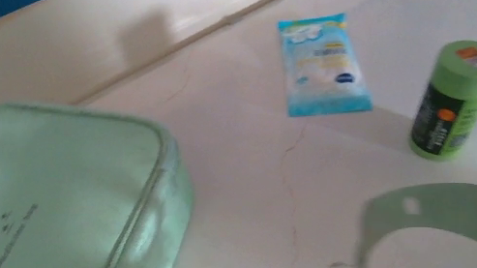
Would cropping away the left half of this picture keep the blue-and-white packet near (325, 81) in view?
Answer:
yes
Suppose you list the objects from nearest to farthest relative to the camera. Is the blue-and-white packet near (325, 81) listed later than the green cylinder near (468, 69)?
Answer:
yes
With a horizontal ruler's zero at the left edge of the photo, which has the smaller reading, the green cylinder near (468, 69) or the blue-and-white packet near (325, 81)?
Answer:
the blue-and-white packet
